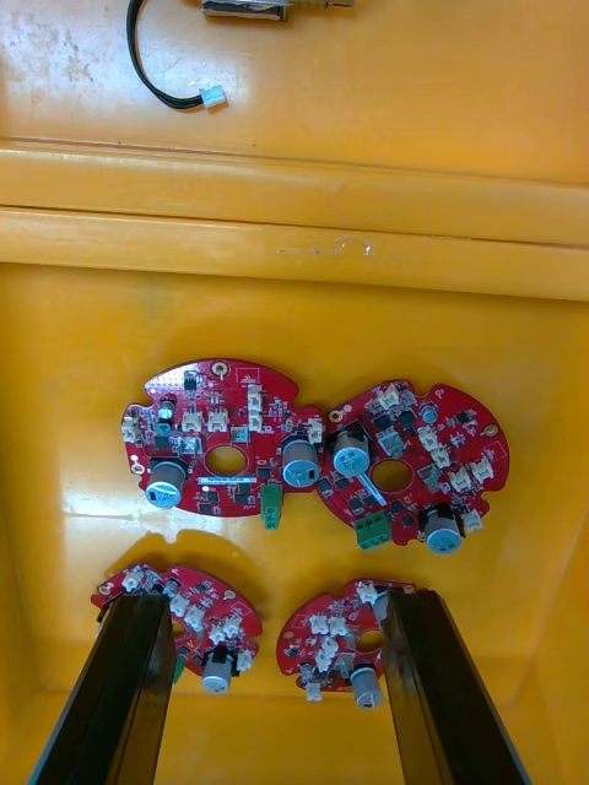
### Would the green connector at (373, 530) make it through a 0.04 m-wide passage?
Yes.

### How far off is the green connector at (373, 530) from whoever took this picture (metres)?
Estimated at 0.234 m.

